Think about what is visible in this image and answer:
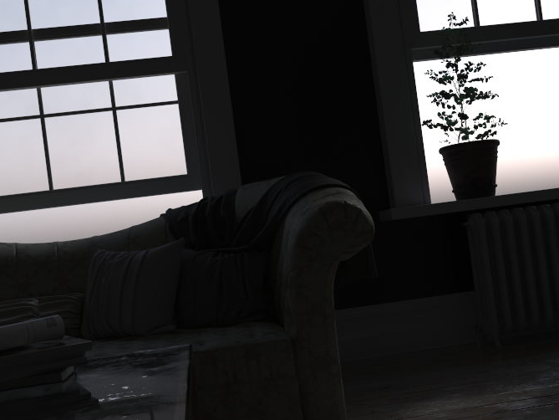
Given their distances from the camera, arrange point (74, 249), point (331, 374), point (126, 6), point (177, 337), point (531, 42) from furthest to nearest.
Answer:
point (531, 42), point (126, 6), point (74, 249), point (177, 337), point (331, 374)

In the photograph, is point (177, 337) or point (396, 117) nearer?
point (177, 337)

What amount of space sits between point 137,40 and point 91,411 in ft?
11.8

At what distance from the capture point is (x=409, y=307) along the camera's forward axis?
4.70 meters

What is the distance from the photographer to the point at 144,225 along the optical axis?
4.00 metres

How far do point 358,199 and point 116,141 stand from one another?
1.91 metres

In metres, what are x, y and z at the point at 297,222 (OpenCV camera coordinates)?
(0.08, 0.05, 3.08)

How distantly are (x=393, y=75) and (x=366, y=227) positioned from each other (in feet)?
6.27

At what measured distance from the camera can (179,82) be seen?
457 centimetres

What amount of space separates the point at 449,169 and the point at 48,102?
2486 millimetres

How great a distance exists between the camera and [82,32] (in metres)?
4.50

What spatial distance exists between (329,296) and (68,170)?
2.20 m

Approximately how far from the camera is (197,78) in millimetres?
4551

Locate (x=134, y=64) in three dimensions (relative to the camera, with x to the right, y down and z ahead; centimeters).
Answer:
(-88, -88, 450)

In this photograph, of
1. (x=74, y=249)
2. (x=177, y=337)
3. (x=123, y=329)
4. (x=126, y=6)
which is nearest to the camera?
(x=177, y=337)

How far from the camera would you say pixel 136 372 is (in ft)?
5.33

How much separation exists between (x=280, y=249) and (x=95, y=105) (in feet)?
5.81

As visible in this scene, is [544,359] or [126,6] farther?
[126,6]

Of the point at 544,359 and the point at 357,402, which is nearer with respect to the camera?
the point at 357,402

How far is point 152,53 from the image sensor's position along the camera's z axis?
179 inches

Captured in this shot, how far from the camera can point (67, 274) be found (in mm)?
3818

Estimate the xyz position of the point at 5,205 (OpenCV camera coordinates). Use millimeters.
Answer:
(-1630, -26, 4420)

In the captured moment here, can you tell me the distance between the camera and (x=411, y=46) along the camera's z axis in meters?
4.70
